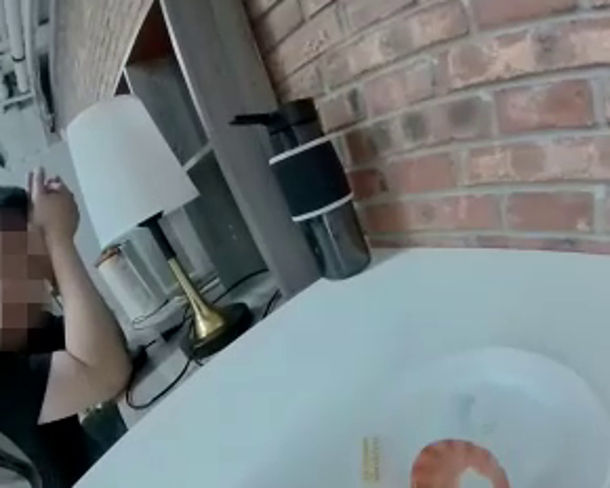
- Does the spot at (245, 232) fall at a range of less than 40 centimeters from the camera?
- no
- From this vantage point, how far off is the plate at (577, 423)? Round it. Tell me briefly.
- The plate at (577, 423) sits 11 centimeters from the camera.
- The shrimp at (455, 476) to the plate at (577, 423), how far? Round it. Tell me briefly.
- The Euclidean distance from the shrimp at (455, 476) to the plate at (577, 423) measures 9 centimeters.
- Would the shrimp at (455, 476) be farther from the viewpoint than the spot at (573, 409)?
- no
